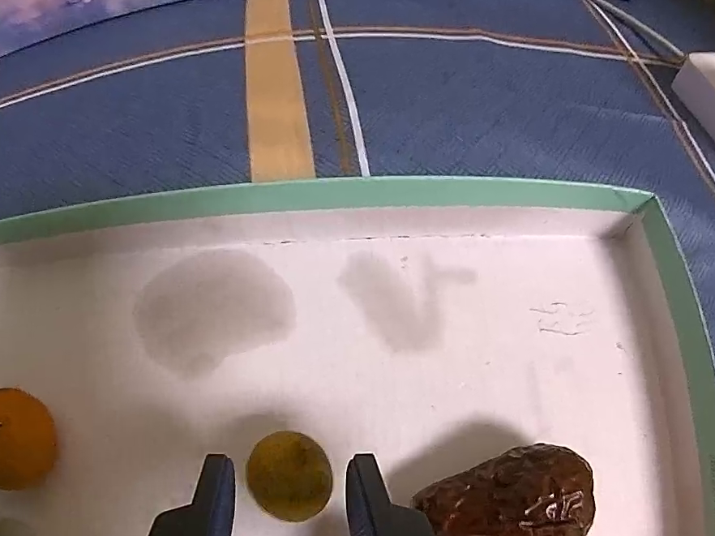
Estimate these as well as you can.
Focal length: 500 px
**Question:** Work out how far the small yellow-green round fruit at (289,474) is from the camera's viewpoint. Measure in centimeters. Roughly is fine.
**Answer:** 13 cm

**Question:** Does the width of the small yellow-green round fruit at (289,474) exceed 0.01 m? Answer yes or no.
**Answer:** Yes

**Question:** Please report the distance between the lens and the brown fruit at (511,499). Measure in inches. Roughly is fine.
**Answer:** 5 in

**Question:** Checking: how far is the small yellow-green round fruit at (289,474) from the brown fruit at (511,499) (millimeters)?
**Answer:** 62 mm

